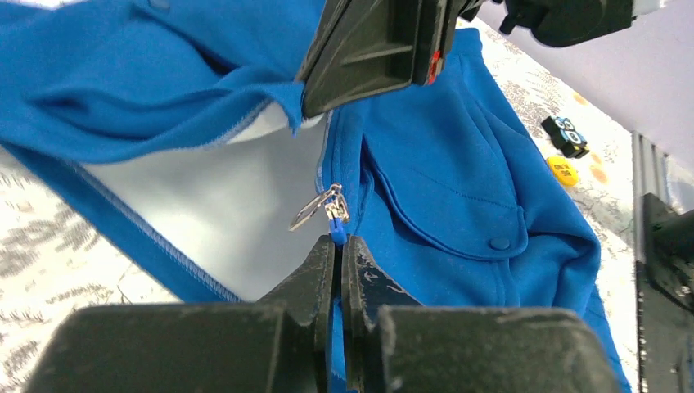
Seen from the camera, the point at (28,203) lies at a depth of 0.219 m.
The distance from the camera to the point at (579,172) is 0.509 m.
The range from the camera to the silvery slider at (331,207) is 0.137 m.
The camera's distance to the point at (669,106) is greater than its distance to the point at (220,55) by 0.355 m.
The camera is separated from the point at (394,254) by 0.268 m.
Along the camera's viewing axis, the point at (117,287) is 0.213 m out.
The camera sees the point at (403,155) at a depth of 0.343 m.
